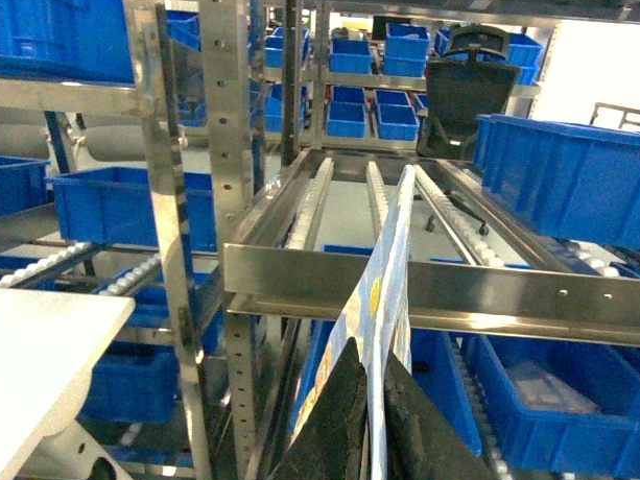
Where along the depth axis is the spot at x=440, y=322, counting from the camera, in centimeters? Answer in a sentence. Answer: The spot at x=440, y=322 has a depth from the camera of 57.7 centimeters.
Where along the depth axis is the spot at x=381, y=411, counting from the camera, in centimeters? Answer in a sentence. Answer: The spot at x=381, y=411 has a depth from the camera of 7.4 centimeters.
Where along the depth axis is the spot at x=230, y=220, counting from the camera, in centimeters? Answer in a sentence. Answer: The spot at x=230, y=220 has a depth from the camera of 66.2 centimeters.
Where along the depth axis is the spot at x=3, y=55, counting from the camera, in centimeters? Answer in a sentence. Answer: The spot at x=3, y=55 has a depth from the camera of 52.6 centimeters.
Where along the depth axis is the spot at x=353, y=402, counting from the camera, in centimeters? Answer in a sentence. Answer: The spot at x=353, y=402 has a depth from the camera of 7.6 centimeters.
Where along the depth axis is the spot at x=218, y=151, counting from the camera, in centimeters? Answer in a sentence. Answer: The spot at x=218, y=151 has a depth from the camera of 60.7 centimeters.
